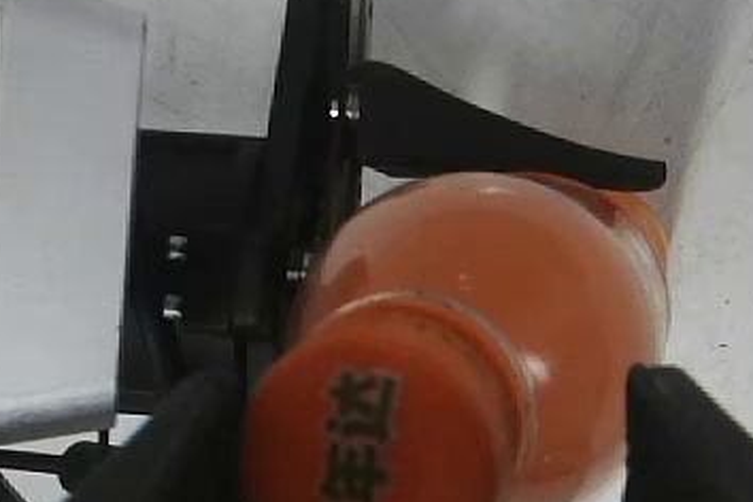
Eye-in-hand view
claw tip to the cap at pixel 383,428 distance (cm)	1.7
